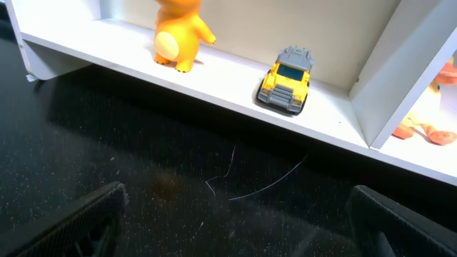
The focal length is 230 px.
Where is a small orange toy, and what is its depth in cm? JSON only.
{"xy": [183, 28], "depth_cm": 31.6}
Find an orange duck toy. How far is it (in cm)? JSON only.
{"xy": [421, 116], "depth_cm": 31.8}
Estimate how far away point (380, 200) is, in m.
0.080
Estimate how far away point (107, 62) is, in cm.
33.7
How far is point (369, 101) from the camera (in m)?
0.321
